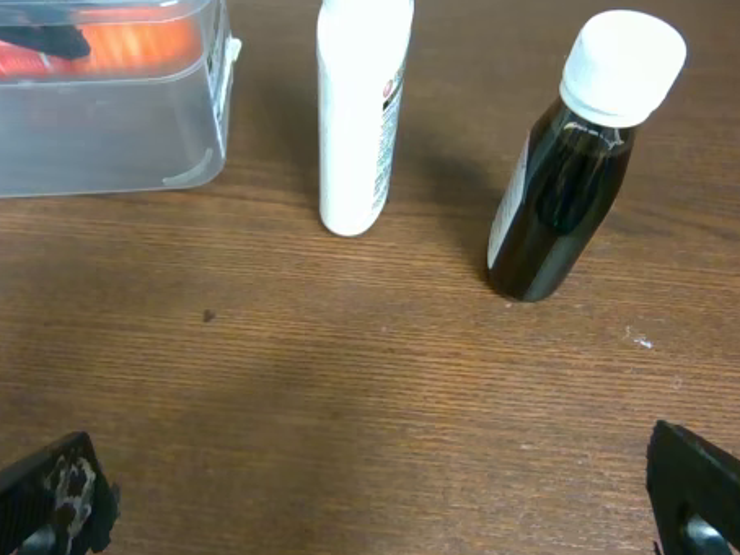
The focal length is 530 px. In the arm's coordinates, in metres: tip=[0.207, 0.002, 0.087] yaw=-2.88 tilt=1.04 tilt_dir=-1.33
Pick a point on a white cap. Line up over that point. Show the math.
White cap: pixel (626, 57)
Going straight down, the gripper lands at: (340, 543)
Gap right in the picture ≈ 0.076 m
Gap up in the picture ≈ 0.109 m
Picture right, in the arm's axes = (cos(yaw), sin(yaw)) = (cos(-2.88), sin(-2.88)) = (-0.966, -0.259)
Picture up, in the arm's axes = (-sin(yaw), cos(yaw)) = (0.259, -0.966)
Move = gap right × picture right + gap up × picture up = 0.076 × (-0.966, -0.259) + 0.109 × (0.259, -0.966) = (-0.045, -0.125) m
Goal = tip + move = (0.207, 0.002) + (-0.045, -0.125) = (0.162, -0.123) m
Length of the move = √((-0.045)² + (-0.125)²) = 0.133 m
Lined up before moving (within 0.02 m)? 0.133 ≥ 0.02, so no
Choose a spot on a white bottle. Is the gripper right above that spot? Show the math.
White bottle: pixel (374, 83)
Going straight down, the gripper lands at: (340, 543)
Gap right in the picture ≈ 0.006 m
Gap up in the picture ≈ 0.128 m
Picture right, in the arm's axes = (cos(yaw), sin(yaw)) = (cos(-2.88), sin(-2.88)) = (-0.966, -0.259)
Picture up, in the arm's axes = (-sin(yaw), cos(yaw)) = (0.259, -0.966)
Move = gap right × picture right + gap up × picture up = 0.006 × (-0.966, -0.259) + 0.128 × (0.259, -0.966) = (0.027, -0.125) m
Goal = tip + move = (0.207, 0.002) + (0.027, -0.125) = (0.234, -0.123) m
Length of the move = √(0.027² + (-0.125)²) = 0.128 m
Lined up (within 0.02 m)? 0.128 ≥ 0.02, so no
